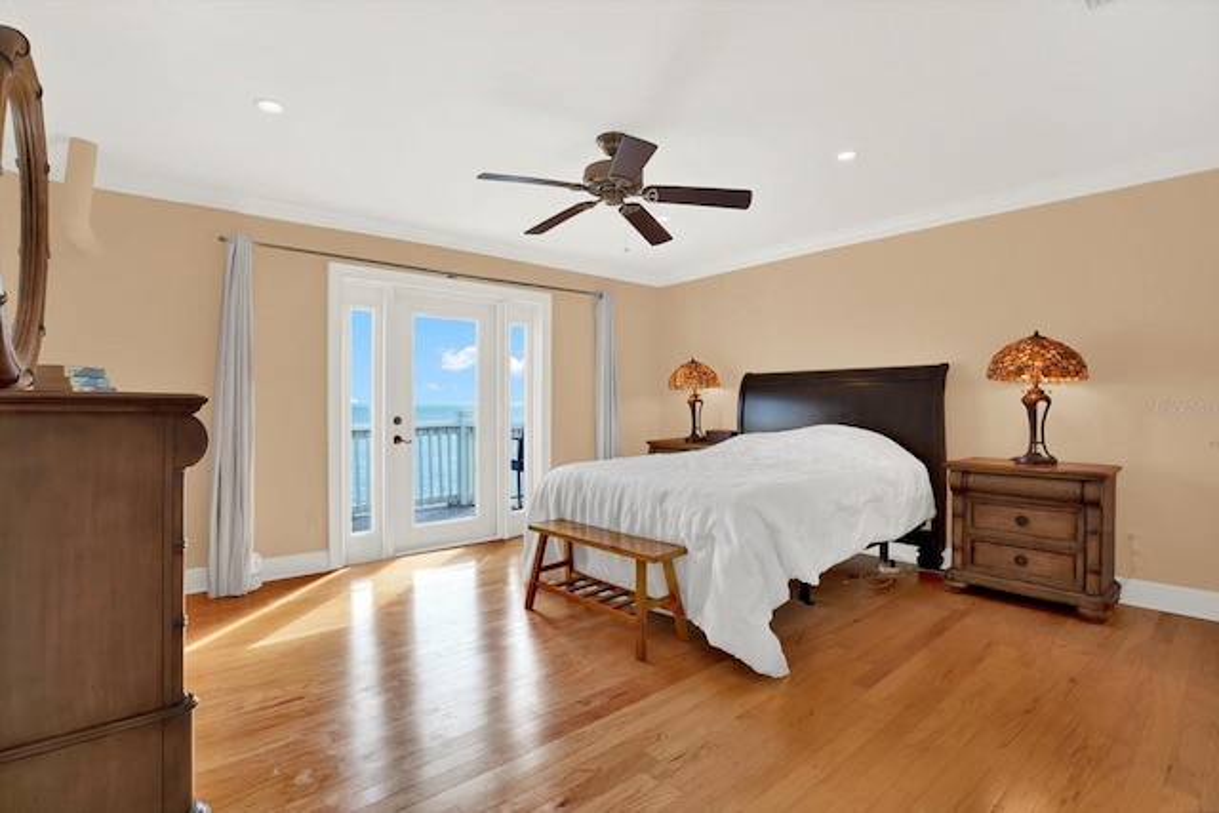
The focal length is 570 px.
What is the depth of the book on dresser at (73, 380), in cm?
127.1
